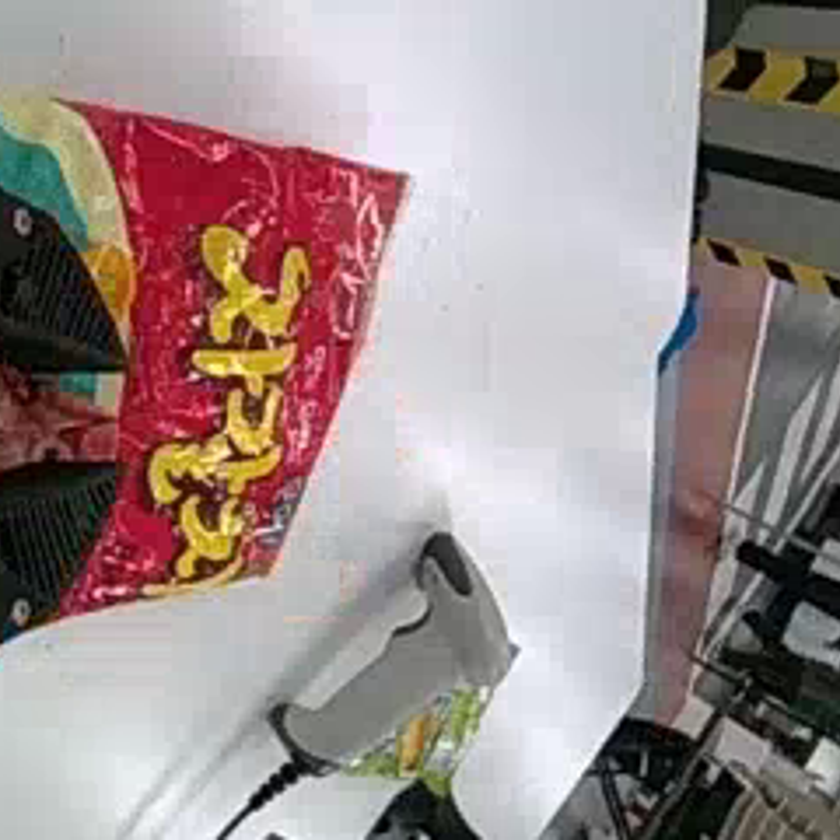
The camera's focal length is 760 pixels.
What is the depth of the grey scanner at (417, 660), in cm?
44.1
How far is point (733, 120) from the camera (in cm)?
223.1
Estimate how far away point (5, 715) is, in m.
0.302
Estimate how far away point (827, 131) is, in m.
2.059
